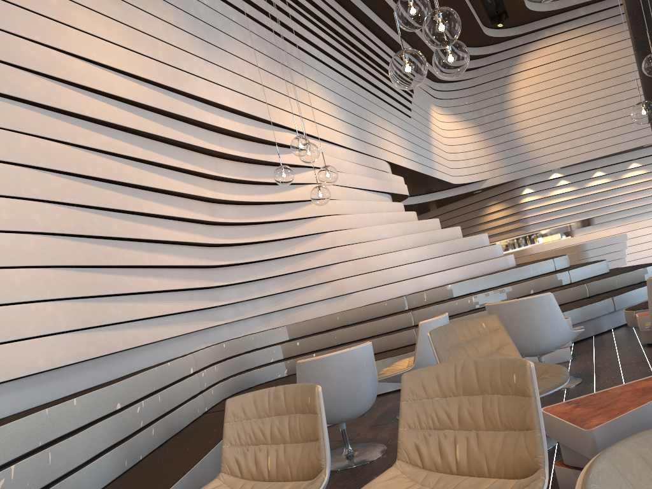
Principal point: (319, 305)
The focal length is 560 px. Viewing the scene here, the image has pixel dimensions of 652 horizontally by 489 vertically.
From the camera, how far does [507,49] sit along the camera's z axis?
12.8m

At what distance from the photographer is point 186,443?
3.78m

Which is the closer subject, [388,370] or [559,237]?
[388,370]

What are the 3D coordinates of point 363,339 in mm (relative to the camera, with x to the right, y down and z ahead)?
(485, 381, 6215)

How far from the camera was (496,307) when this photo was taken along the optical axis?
4.41m

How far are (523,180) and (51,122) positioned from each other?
11882 millimetres

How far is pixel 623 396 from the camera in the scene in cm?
255

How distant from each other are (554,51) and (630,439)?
45.5ft

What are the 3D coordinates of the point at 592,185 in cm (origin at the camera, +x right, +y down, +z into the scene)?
(647, -284, 1331)

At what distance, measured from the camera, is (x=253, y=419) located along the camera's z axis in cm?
265

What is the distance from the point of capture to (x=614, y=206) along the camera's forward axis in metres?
13.7

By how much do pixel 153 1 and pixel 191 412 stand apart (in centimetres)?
314

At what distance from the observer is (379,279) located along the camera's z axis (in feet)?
21.3

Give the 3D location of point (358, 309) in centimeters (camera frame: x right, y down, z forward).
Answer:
(44, 4, 629)

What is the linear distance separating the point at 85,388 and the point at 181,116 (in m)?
2.18

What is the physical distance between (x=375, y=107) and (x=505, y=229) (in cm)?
683

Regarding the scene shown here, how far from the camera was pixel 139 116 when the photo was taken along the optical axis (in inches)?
153

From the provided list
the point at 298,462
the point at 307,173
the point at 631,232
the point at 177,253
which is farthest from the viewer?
the point at 631,232

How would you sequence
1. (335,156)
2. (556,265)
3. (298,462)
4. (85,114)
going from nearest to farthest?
(298,462)
(85,114)
(335,156)
(556,265)

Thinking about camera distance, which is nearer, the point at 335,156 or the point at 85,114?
the point at 85,114

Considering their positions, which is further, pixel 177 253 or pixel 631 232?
pixel 631 232

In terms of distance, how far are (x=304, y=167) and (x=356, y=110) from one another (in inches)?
81.9

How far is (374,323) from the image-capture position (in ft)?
20.3
